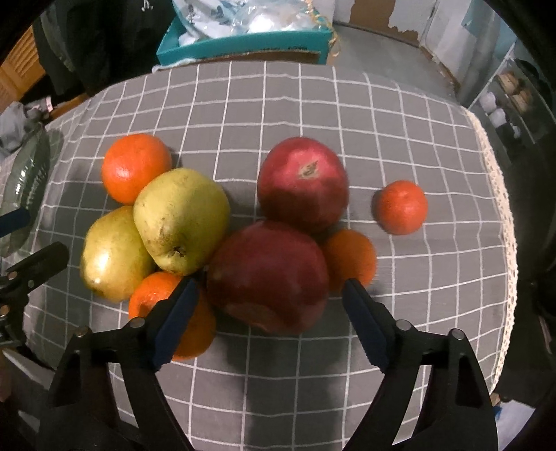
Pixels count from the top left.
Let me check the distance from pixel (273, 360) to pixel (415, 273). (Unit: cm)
Roughly 14 cm.
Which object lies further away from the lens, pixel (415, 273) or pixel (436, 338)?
Pixel (415, 273) lies farther out.
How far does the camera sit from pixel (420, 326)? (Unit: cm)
Estimated at 14 cm.
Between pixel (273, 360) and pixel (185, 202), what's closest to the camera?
Closer: pixel (185, 202)
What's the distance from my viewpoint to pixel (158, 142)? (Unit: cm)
It's about 16 cm away.
